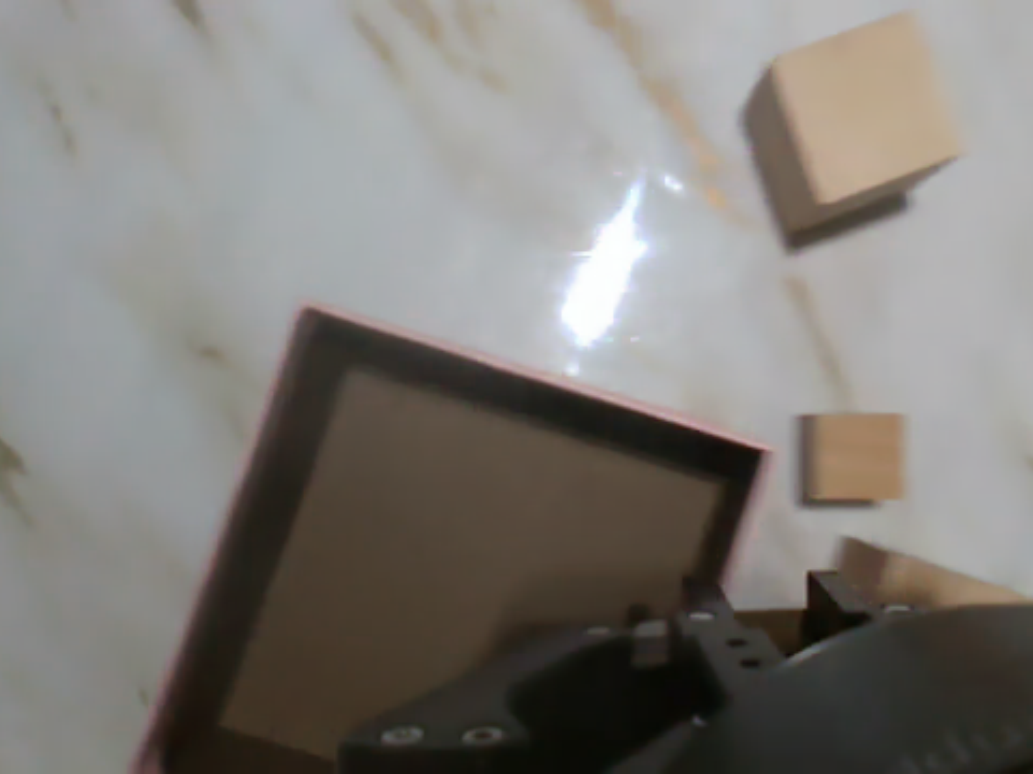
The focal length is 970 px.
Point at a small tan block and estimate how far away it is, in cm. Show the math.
Position in the image: (851, 439)
Edges: (808, 456), (902, 456)
Apparent size = 902 - 808 = 94 px
Real size ≈ 3.2 cm
Distance = focal length · real size / apparent size = 970 · 3.2 / 94 = 33.0 cm
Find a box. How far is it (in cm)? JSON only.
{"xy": [474, 504], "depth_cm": 34.8}
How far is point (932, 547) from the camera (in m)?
0.357
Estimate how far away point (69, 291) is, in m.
0.346
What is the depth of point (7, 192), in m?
0.346
